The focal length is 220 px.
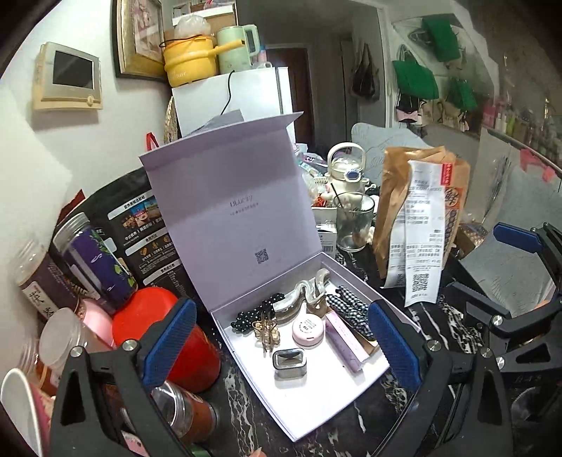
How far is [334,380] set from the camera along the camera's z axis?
0.823ft

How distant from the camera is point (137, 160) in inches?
21.68

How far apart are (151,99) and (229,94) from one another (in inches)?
13.25

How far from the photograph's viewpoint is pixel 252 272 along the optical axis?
32.8cm

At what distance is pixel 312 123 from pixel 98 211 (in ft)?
12.901

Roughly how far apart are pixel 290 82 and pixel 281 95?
9.802ft

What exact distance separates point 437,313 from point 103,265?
0.515 metres

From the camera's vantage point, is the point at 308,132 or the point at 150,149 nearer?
the point at 150,149

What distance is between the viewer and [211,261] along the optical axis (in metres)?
0.296

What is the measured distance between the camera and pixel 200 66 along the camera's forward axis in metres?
0.624

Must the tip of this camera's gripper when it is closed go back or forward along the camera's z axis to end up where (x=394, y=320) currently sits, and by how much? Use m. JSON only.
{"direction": "back", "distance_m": 0.045}

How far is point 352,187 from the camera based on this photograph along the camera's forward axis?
0.471 metres

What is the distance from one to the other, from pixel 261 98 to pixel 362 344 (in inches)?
36.88

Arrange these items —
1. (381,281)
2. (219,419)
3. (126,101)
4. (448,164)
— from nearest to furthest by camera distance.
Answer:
(219,419) → (448,164) → (381,281) → (126,101)

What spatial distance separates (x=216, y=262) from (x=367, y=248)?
0.332 metres

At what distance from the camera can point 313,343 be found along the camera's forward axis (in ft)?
0.974

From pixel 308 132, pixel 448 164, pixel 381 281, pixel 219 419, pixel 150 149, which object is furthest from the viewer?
pixel 308 132

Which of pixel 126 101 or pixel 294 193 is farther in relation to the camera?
pixel 126 101

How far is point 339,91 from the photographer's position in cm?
252.2

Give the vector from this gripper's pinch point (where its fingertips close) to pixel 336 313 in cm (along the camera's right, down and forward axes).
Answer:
(8.2, 7.4, 16.0)

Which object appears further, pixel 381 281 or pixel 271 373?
pixel 381 281

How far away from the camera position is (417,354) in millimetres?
61

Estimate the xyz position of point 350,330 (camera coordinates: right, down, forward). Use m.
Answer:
(0.101, 0.134, 0.281)

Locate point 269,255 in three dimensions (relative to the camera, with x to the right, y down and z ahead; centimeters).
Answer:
(-1.7, 2.7, 33.7)

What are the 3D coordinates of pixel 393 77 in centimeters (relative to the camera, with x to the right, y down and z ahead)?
(97.8, -137.3, 127.4)

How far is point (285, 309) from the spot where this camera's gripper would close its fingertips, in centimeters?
21.1

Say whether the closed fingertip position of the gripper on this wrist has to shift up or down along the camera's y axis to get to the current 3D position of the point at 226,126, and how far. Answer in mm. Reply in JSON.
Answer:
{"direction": "up", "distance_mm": 169}
